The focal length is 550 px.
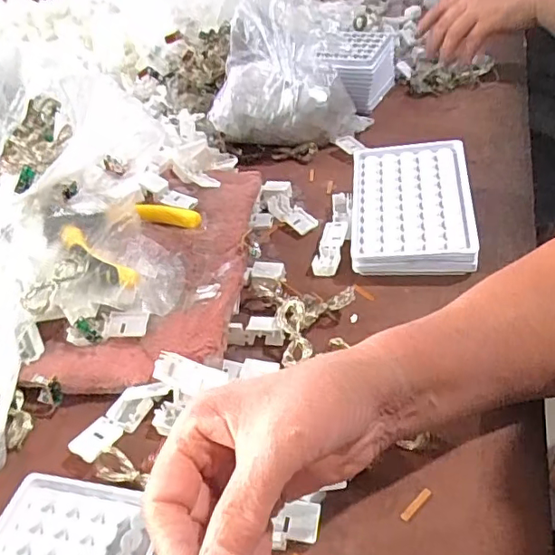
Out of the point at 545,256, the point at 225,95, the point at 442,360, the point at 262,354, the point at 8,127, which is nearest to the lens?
the point at 442,360

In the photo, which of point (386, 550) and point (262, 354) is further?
point (262, 354)

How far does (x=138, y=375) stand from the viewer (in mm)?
370

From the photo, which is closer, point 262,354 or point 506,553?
point 506,553

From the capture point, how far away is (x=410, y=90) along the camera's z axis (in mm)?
653

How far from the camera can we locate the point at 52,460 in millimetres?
354

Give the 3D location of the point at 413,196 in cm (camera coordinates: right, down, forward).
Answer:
(11.4, -6.8, 45.2)

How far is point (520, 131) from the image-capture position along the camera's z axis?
56.5 cm

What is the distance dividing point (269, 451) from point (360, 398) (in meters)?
0.049

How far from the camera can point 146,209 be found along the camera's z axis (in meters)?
0.446

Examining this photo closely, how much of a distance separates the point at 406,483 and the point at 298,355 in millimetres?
104

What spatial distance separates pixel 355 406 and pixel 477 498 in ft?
0.386

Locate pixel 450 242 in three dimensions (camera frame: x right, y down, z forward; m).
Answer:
(0.132, -0.027, 0.413)

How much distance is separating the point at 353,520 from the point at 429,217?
237mm

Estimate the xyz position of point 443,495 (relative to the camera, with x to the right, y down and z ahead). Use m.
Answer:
(0.091, 0.119, 0.303)

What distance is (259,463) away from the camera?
20.9cm

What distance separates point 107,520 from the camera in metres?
0.311

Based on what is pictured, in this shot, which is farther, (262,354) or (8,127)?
(8,127)

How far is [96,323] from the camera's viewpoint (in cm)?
39.4

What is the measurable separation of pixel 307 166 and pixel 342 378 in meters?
0.365

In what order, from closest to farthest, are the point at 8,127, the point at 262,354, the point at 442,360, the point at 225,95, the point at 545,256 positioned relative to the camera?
the point at 442,360, the point at 545,256, the point at 262,354, the point at 8,127, the point at 225,95

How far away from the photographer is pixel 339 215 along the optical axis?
48.0 centimetres

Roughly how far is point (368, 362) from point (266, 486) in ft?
0.239
